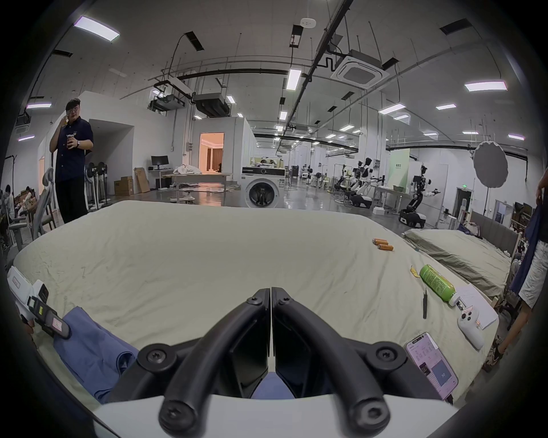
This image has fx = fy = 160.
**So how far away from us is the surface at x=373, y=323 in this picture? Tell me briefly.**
The distance between the lens and the surface at x=373, y=323 is 0.250 m.

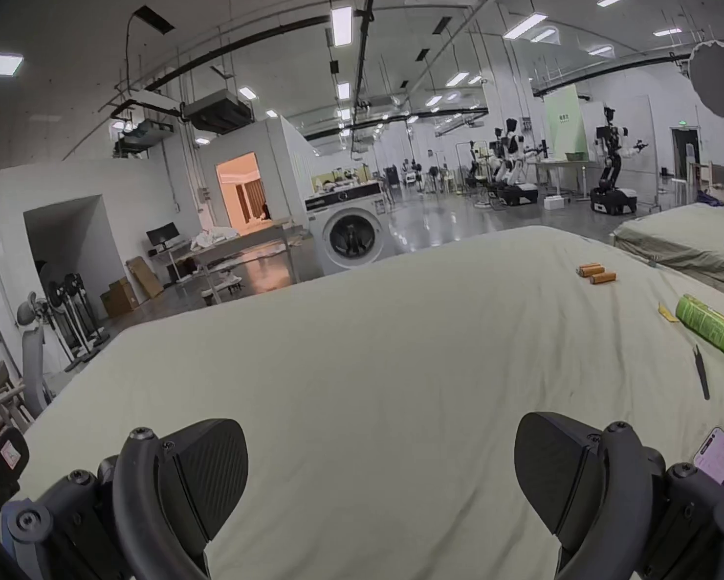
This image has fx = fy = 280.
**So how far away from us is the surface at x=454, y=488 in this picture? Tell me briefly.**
The distance between the lens and the surface at x=454, y=488 is 0.237 m.

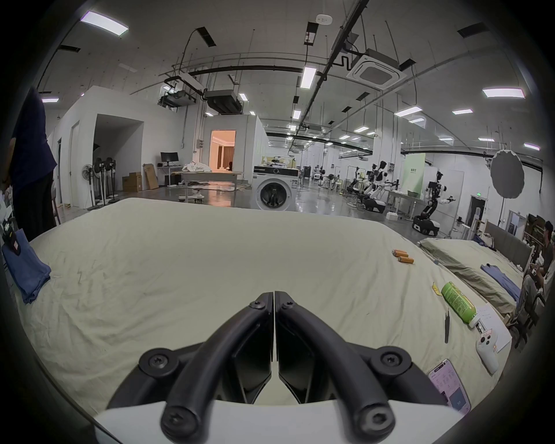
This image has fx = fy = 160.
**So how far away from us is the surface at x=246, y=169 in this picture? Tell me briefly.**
The distance between the lens and the surface at x=246, y=169 is 6.796 m.

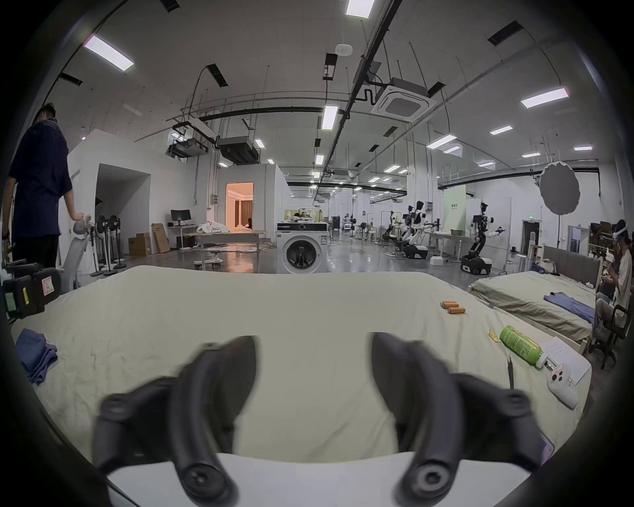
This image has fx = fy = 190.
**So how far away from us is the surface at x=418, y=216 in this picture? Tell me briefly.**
The distance between the lens and the surface at x=418, y=216 is 4.453 m.

